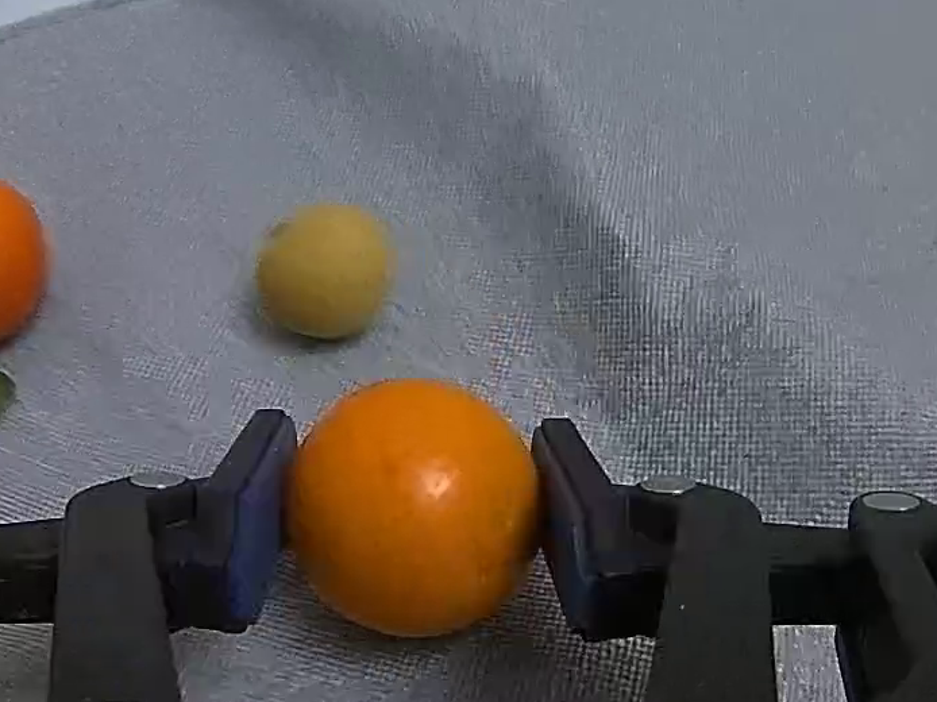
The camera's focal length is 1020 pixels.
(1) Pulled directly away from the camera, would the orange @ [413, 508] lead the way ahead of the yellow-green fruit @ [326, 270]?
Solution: no
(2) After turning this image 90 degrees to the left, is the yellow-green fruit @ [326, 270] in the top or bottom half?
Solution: bottom
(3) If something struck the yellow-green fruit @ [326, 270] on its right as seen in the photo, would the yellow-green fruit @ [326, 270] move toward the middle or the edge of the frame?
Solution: the edge
